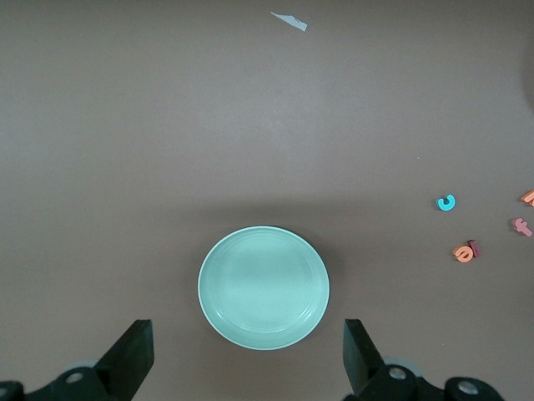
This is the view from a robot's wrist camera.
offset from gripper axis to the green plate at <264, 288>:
right: 0.1 cm / down: 10.0 cm
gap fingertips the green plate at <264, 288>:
35.0 cm
